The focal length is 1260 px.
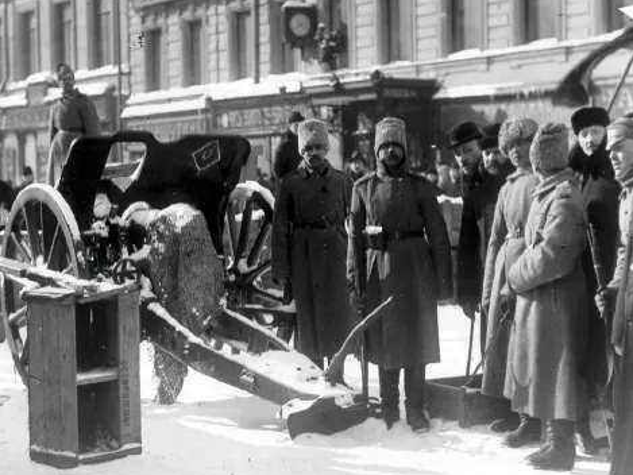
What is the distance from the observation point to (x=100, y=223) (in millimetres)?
7718

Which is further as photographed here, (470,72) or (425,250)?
(470,72)

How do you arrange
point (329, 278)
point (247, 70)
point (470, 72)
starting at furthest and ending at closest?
point (247, 70), point (470, 72), point (329, 278)

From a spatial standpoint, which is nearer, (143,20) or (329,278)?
(329,278)

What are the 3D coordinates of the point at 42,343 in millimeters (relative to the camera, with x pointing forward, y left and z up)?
(5850, 1279, -495)

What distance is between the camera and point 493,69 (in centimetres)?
1863

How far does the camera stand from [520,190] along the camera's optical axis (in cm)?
623

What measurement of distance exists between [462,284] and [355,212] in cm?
74

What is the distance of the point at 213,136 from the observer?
807 cm

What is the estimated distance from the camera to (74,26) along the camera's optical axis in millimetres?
28042

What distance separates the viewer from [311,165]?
7.37 meters

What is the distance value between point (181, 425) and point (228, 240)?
6.64ft

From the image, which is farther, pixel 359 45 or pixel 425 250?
pixel 359 45

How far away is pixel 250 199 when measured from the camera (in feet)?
27.5

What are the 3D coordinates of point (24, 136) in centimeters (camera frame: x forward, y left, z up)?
(3040, 708, 244)

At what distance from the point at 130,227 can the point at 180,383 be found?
3.29 feet

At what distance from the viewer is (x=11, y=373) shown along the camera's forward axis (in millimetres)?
8862

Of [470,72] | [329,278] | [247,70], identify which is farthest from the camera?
[247,70]

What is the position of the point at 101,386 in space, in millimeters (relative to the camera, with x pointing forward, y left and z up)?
(5976, 1023, -711)

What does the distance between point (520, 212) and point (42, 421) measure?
2.51 m

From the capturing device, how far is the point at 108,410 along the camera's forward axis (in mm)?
5938

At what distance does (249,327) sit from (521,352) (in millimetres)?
1930

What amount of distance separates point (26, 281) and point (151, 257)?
2.85 ft
